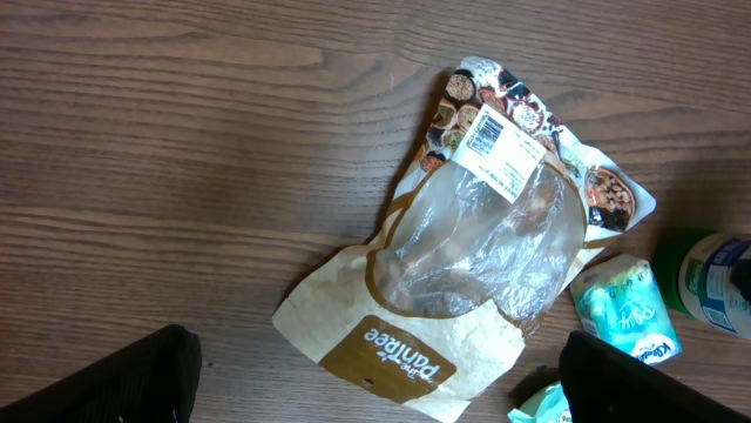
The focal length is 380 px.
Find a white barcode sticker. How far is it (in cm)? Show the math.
Location: (499, 153)
Edge pixels: (469, 131), (530, 176)
Size in the image = √((530 − 469)² + (176 − 131)²) = 76 px
Real size ≈ 4.6 cm
Distance = focal length × real size ÷ size in the image = 380 × 4.6 ÷ 76 = 23.0 cm
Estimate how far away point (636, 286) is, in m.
0.256
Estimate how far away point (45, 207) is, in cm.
24.2
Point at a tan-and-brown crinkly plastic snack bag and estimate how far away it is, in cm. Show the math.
Location: (413, 315)
Edge pixels: (346, 379), (565, 126)
Size in the image = √((565 − 346)² + (379 − 126)²) = 335 px
Real size ≈ 21.3 cm
Distance = focal length × real size ÷ size in the image = 380 × 21.3 ÷ 335 = 24.2 cm
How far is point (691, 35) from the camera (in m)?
0.276
